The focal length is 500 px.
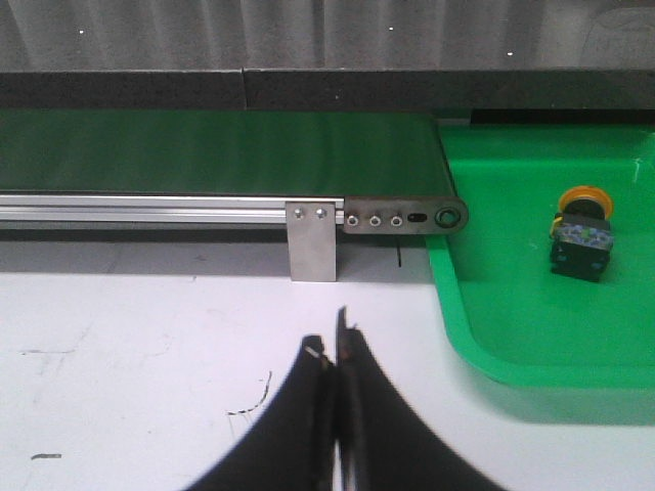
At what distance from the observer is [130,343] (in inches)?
12.68

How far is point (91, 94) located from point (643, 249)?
0.509 metres

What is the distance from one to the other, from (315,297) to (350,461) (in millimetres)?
276

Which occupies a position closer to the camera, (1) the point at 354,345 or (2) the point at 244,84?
(1) the point at 354,345

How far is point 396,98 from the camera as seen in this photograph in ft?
1.602

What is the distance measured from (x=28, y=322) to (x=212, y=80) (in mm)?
269

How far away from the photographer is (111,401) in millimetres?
286

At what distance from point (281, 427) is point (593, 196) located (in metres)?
0.386

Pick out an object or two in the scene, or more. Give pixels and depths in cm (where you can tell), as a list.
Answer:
- button (581,235): 35.3 cm
- green tray (481,338)

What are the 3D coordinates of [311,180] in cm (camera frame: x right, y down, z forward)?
(-0.9, -3.7, 34.9)

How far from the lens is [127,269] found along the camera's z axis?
384 millimetres

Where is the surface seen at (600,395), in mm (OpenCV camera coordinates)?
(152, 89, 281)

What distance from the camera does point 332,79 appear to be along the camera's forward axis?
19.01 inches

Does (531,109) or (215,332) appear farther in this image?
(531,109)

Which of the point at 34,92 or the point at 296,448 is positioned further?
the point at 34,92

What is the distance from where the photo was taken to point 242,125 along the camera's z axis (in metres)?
0.426

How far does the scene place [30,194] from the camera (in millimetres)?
341

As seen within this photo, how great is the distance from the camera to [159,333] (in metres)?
0.329
